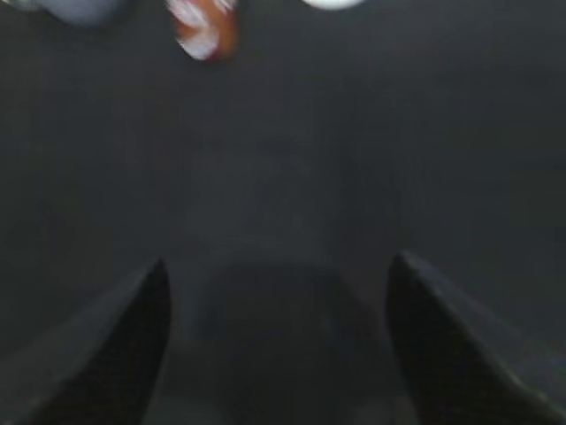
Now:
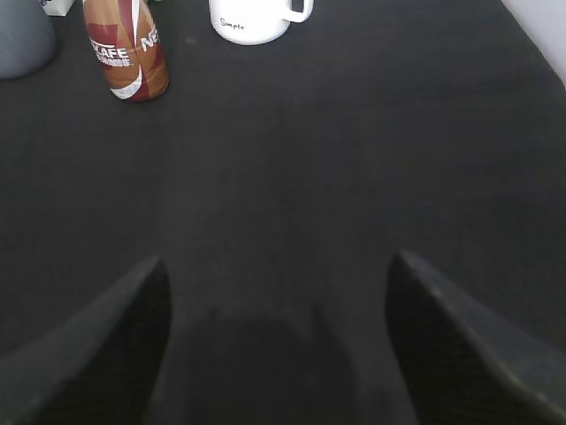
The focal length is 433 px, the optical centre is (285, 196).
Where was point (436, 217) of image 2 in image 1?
[504, 201]
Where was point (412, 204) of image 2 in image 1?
[478, 184]
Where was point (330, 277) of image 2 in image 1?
[378, 253]
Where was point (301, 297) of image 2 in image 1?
[345, 270]
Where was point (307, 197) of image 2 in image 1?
[362, 164]
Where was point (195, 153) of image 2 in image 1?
[248, 102]
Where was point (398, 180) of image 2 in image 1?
[466, 155]
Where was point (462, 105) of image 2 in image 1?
[551, 77]
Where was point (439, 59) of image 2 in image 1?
[531, 20]
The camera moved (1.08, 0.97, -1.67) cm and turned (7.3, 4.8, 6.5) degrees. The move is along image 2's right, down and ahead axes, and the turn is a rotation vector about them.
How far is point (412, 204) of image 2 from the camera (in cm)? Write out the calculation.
Same point in image 1: (478, 184)
Lens distortion: small
Without the rotation = (478, 184) rotated by (-7.3, -4.8, -6.5) degrees = (437, 220)
Parallax in x = 437 - 412 = 25 px
Pixels from centre = 437 - 285 = 152 px
Depth = (focal length * move right - pixels from centre * move ahead) / parallax = (433 * 1.08 - 152 * (-1.67)) / 25 = (467.64 - (-253.84)) / 25 = 721.48 / 25 = 28.9 cm
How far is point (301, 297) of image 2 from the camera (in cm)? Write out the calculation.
Same point in image 1: (345, 270)
Lens distortion: small
Without the rotation = (345, 270) rotated by (-7.3, -4.8, -6.5) degrees = (321, 322)
Parallax in y = 322 - 297 = 25 px
Pixels from centre = 322 - 196 = 126 px
Depth = (focal length * move down - pixels from centre * move ahead) / parallax = (433 * 0.97 - 126 * (-1.67)) / 25 = (420.01 - (-210.42)) / 25 = 630.43 / 25 = 25.2 cm
